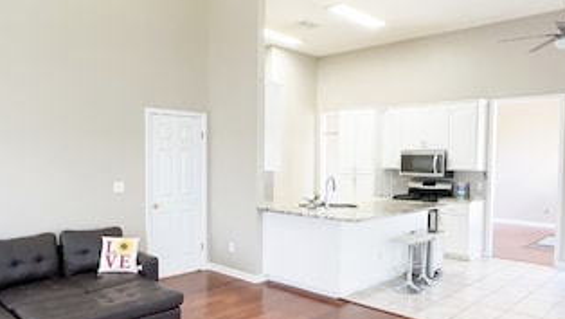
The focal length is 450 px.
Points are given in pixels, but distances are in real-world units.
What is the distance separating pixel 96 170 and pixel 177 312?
1.93 metres

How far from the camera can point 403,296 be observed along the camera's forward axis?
4936 millimetres

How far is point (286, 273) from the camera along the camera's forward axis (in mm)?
5278

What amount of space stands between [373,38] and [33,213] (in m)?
5.74

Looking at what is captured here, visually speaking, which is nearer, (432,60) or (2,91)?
(2,91)

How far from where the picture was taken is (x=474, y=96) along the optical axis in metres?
6.95

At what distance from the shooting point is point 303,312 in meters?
4.43

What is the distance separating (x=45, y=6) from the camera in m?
4.57

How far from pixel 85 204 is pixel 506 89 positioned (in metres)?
5.84

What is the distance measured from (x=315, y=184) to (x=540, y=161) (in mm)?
5015

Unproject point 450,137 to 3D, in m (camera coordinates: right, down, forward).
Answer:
(2.59, -0.32, 7.13)

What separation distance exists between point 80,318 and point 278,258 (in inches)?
98.1

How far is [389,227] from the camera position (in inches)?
217

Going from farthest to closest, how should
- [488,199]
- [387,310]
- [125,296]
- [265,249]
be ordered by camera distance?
[488,199] > [265,249] > [387,310] > [125,296]

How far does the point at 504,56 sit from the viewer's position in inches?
263

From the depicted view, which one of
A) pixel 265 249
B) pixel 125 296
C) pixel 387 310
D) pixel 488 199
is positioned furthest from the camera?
pixel 488 199

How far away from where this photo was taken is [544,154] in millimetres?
9948

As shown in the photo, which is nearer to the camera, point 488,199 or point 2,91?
point 2,91

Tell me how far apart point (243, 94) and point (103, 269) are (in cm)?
257

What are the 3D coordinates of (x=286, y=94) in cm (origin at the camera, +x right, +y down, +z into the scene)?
(7, -118, 848)

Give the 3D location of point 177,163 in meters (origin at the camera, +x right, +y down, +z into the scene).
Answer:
(-1.34, 0.06, 5.72)

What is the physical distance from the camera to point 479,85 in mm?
6913

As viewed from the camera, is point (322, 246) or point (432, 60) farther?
point (432, 60)
